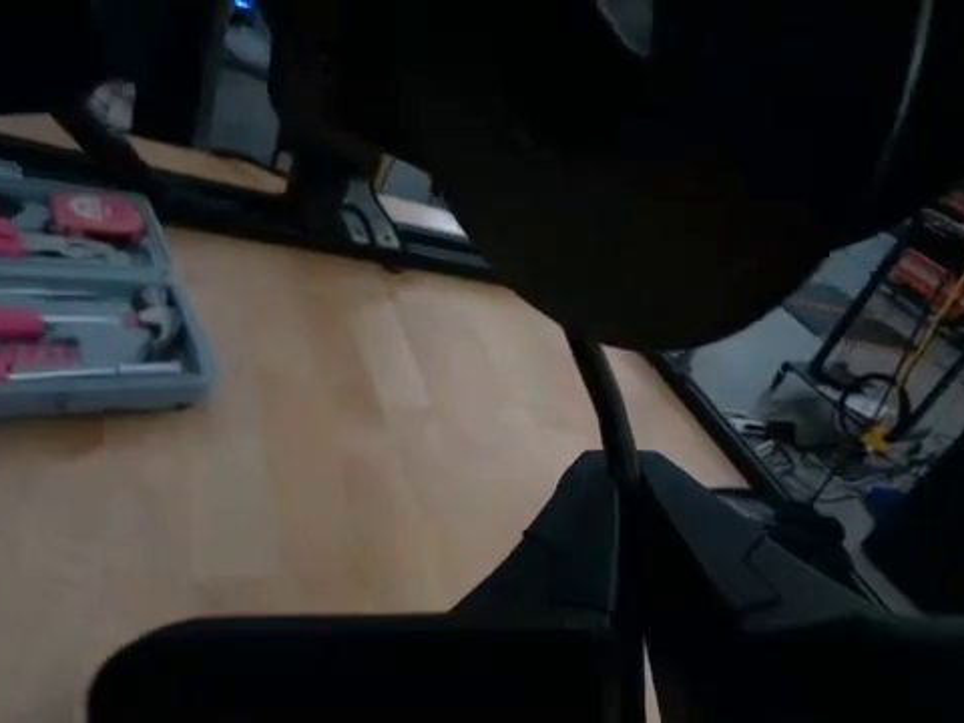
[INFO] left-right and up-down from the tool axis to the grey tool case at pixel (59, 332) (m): 0.316 to the left, 0.064 down
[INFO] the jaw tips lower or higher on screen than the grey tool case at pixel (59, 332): lower
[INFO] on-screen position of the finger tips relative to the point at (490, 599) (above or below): above
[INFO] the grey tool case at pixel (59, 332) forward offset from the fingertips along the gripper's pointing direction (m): 0.276
